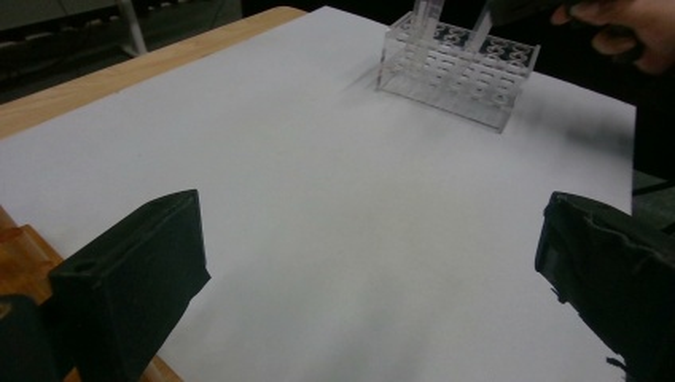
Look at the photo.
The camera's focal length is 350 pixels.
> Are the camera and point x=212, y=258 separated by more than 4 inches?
yep
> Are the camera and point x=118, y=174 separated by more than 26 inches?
nope
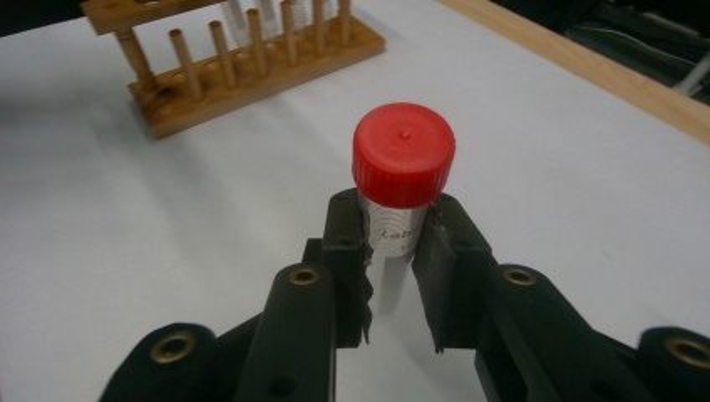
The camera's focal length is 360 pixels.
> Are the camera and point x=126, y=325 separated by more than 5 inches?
yep
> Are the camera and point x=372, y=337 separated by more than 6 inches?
yep
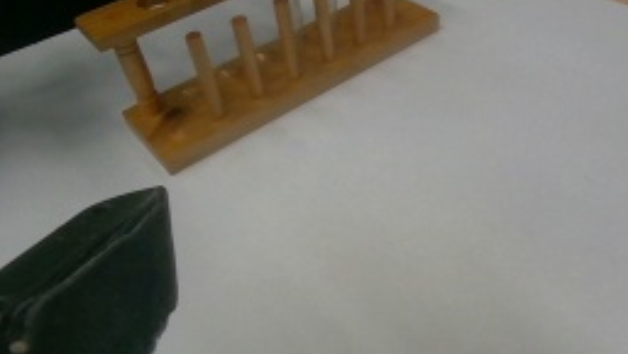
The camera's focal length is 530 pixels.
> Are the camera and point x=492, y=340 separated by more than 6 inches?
yep
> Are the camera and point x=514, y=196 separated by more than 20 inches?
nope
